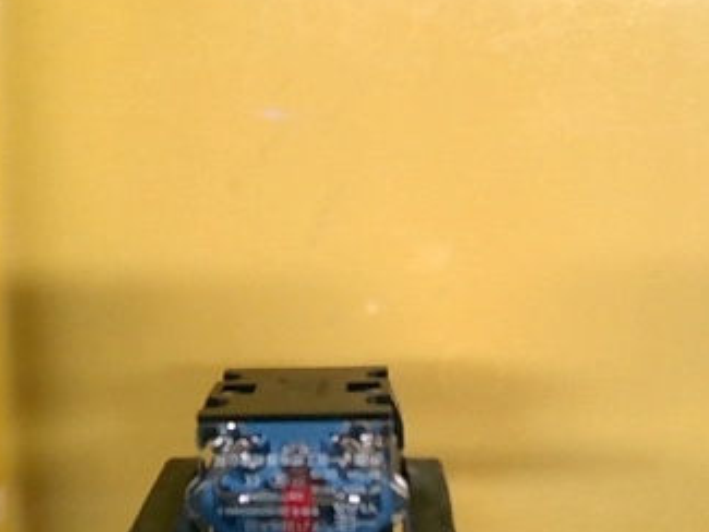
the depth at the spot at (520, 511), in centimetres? 21.5 cm
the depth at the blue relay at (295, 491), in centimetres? 13.6 cm
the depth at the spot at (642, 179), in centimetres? 20.0 cm
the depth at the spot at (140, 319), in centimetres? 19.7 cm
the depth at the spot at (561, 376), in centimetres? 20.9 cm
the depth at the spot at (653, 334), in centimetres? 20.8 cm
